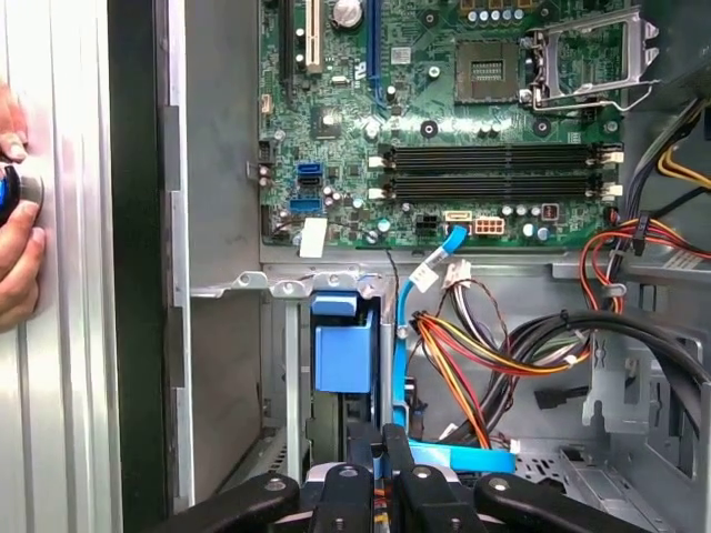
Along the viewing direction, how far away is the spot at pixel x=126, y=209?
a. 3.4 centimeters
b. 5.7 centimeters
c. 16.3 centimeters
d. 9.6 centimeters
c
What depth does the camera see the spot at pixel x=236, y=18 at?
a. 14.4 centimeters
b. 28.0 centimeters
b
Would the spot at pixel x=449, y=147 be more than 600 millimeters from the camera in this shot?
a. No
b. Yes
a
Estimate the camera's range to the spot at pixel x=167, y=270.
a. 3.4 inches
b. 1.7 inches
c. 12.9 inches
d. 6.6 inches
d
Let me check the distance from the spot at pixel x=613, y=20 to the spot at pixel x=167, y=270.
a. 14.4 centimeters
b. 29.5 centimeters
b
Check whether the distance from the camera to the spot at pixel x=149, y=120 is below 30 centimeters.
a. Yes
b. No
a
